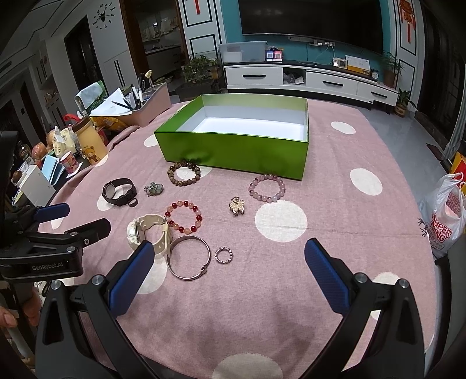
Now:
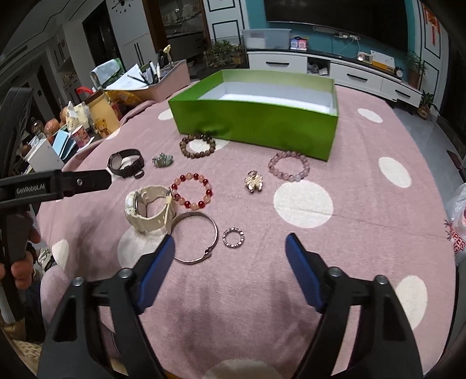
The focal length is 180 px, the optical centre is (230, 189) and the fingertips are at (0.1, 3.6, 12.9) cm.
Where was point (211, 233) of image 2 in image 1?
[204, 253]
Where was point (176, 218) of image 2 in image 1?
[173, 242]
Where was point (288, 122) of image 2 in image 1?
[263, 149]
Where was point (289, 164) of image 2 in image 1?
[266, 187]
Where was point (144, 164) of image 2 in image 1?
[136, 193]
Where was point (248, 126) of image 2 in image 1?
[228, 154]
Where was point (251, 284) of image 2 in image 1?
[242, 292]
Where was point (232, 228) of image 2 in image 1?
[221, 247]
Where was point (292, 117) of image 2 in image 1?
[267, 144]
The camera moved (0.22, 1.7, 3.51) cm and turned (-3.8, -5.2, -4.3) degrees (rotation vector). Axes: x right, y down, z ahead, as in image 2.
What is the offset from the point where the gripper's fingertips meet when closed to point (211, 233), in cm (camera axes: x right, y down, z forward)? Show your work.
Match in image 1: (204, 253)
Lens distortion: small
Corrected for the turn = (204, 253) rotated by (3.8, 5.2, 4.3) degrees = (217, 238)
Parallax in x = 217 - 211 = 6 px, too small to triangulate
Depth ~ 18.9 cm
Right of the camera = (x - centre x) * depth / focal length = (211 - 230) * 18.9 / 180 = -2.0 cm
Down from the camera = (y - centre y) * depth / focal length = (233 - 189) * 18.9 / 180 = 4.6 cm
From the fingertips = (right, down, depth) - fingertips = (-2.0, 4.6, 18.9) - (0.1, 3.6, 12.9) = (-2.1, 1.0, 6.0) cm
Would the fingertips close on that exact spot? no
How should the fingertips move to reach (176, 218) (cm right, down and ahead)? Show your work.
Match in image 1: (173, 242)
Lens distortion: too large to triangulate
Depth ~ 19.9 cm
Right of the camera ~ -6.3 cm
Down from the camera ~ 3.4 cm
From the fingertips = (right, down, depth) - fingertips = (-6.3, 3.4, 19.9) - (0.1, 3.6, 12.9) = (-6.4, -0.2, 7.0) cm
Would the fingertips close on that exact spot? no
